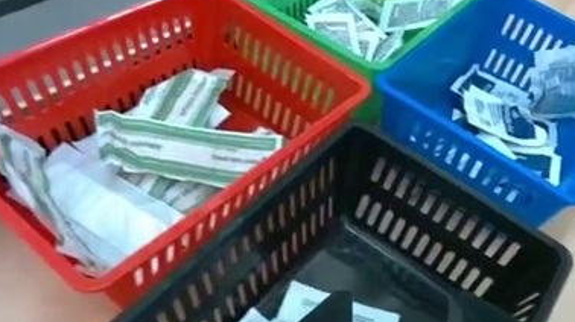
Pulling the blue bin near [493, 37] toward the side edge of the photo it's closest to: right or left?
Answer: Right
To tow the blue bin near [493, 37] toward the nearer side edge of the picture, do you pull it right?
Answer: Yes
